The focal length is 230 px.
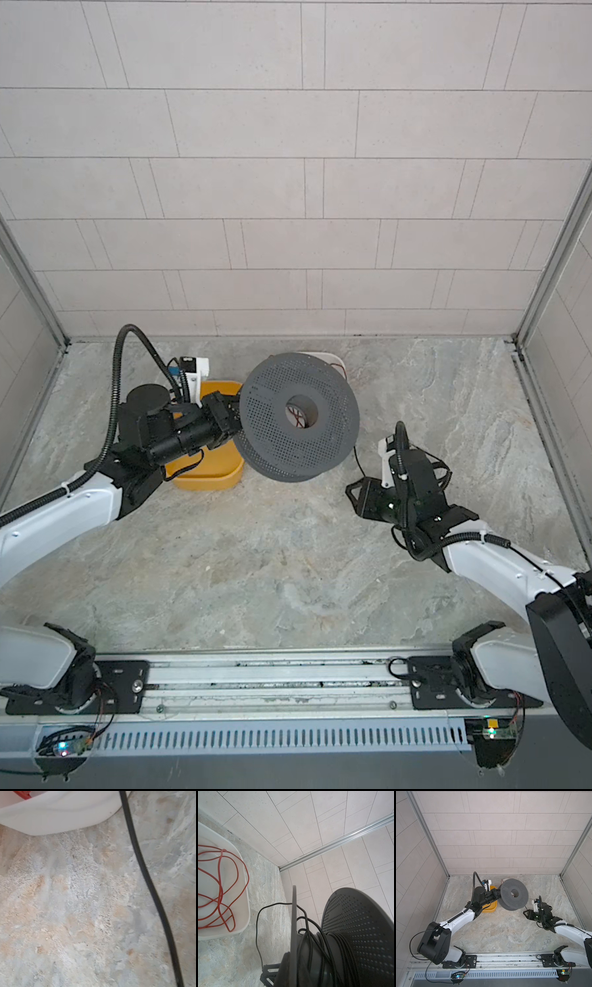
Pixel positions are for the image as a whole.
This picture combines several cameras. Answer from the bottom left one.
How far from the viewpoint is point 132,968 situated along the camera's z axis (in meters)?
0.16

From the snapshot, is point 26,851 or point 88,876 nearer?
point 88,876

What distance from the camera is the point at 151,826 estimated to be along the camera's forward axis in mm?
173

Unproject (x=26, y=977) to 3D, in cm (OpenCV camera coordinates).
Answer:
(-6.8, 7.9, 21.7)

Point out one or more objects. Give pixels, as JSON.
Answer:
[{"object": "black cable", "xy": [137, 852]}]

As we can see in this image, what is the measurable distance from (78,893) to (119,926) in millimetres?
49

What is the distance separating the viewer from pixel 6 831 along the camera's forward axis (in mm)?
282

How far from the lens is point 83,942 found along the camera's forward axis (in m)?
0.19

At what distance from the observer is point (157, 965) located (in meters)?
0.15

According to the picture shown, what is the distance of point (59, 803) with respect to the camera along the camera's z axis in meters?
0.15

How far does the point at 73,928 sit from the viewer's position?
0.20 metres

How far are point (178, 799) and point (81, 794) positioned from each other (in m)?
0.07

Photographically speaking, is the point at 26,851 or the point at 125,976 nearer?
the point at 125,976

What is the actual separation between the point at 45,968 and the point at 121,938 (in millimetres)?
81

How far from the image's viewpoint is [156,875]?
16.3cm

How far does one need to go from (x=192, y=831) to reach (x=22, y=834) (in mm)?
187

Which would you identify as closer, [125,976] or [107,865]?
[125,976]

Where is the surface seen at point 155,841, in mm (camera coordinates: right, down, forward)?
(43, -33, 169)
